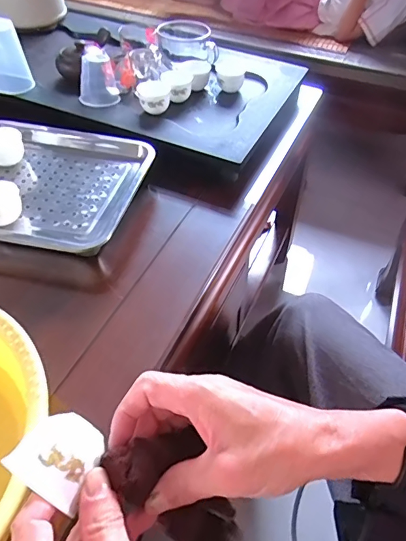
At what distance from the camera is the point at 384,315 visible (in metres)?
1.143

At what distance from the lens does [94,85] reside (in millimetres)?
741

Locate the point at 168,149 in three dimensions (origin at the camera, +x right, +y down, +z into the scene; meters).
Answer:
(-0.054, -0.193, 0.680)

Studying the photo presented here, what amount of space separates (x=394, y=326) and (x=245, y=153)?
0.741 metres

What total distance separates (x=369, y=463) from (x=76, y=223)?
1.494ft

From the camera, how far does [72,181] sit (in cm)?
65.4

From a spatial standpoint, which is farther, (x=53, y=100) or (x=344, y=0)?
(x=344, y=0)

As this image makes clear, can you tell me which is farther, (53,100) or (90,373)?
(53,100)

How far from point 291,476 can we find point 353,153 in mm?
1343

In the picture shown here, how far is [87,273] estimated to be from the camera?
614 millimetres

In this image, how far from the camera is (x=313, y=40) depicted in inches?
53.87

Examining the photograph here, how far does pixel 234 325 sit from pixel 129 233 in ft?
1.110

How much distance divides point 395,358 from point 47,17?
1.009m

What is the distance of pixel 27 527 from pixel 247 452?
12.5cm

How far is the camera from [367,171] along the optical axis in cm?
145.5

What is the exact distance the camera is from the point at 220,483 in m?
0.278

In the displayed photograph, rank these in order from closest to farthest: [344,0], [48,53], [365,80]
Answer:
[48,53]
[365,80]
[344,0]

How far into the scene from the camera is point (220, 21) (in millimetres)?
1536

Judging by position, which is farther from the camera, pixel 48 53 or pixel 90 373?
pixel 48 53

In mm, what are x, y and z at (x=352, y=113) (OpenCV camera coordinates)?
(488, -513, 1335)

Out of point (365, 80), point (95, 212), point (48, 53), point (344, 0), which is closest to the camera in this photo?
point (95, 212)

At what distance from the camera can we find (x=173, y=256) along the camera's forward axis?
0.605 m

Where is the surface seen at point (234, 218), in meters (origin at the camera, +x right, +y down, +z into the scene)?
(0.048, -0.080, 0.657)
